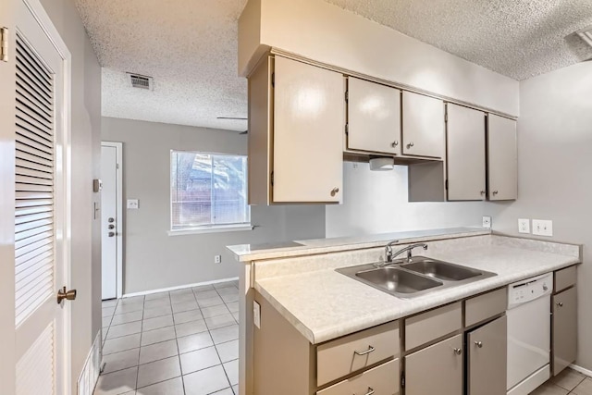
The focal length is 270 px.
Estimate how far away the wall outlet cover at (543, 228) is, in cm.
230.3
